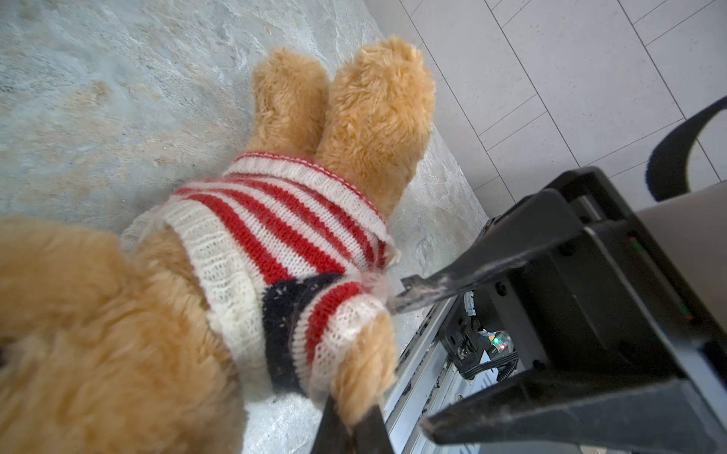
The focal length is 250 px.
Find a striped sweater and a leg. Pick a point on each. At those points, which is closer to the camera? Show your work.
Striped sweater: at (281, 232), depth ≈ 10.9 cm
Leg: at (377, 131), depth ≈ 13.8 cm
Compare the depths: 10.9 < 13.8
Closer to the camera: striped sweater
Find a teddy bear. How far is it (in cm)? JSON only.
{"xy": [160, 325], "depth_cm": 7.2}
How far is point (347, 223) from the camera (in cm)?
12.3
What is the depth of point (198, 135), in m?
0.226
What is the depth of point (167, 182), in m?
0.197
